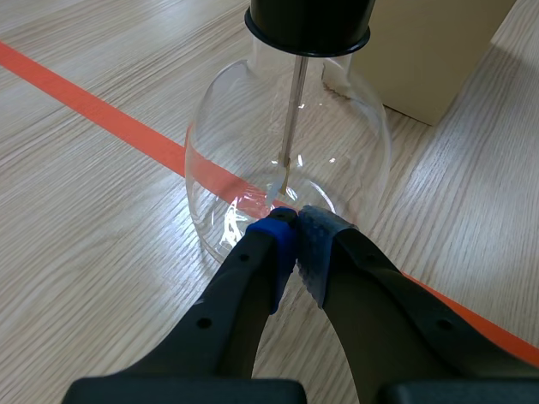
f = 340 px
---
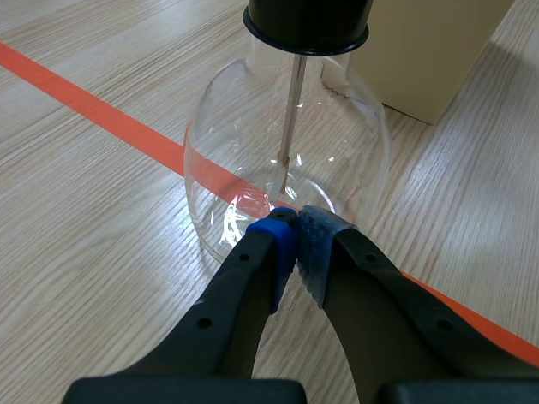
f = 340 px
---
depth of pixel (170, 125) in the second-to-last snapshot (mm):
241
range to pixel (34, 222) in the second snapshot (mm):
189
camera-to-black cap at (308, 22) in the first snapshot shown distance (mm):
92
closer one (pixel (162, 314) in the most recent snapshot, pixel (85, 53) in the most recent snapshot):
pixel (162, 314) in the most recent snapshot
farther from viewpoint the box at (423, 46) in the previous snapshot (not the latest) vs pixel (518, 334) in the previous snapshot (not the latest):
box at (423, 46) in the previous snapshot (not the latest)
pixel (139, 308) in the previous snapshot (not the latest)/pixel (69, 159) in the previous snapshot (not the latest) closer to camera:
pixel (139, 308) in the previous snapshot (not the latest)
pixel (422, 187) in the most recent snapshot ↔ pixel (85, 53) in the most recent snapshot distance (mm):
291
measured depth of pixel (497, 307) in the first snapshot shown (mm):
176
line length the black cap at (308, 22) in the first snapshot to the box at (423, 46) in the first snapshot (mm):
172
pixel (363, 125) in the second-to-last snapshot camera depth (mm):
135
